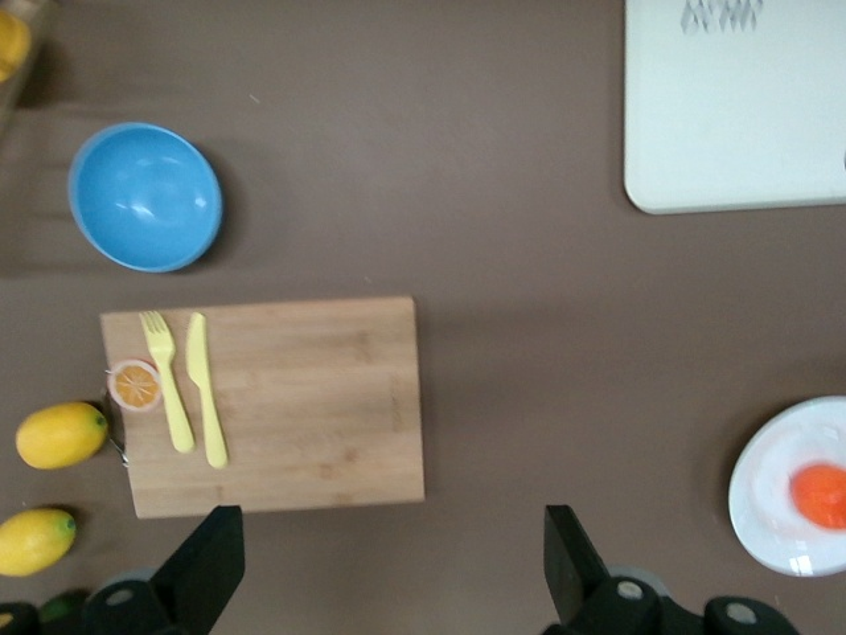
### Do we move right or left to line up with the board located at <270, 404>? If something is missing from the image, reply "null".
left

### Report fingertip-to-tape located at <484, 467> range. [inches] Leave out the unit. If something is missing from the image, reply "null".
null

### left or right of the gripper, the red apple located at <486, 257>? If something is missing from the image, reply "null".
null

